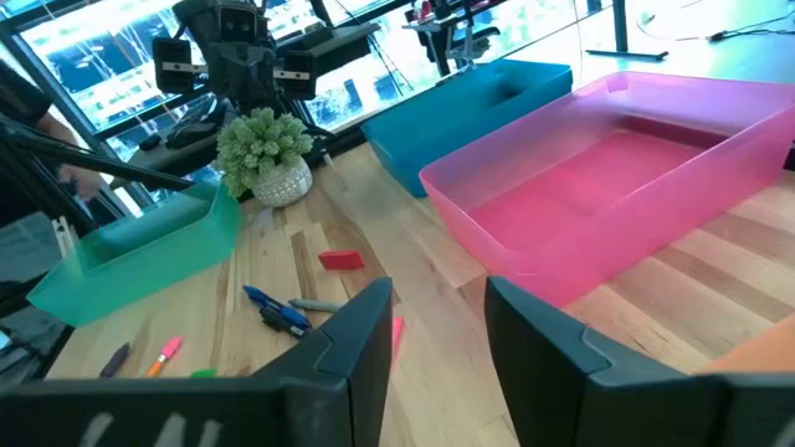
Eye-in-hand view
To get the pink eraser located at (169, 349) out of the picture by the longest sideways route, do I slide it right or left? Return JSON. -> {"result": "right"}
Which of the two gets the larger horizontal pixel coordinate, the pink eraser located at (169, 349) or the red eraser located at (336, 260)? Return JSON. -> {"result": "the red eraser"}
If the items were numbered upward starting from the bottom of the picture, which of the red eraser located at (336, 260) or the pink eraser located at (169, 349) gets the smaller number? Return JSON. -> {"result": "the pink eraser"}
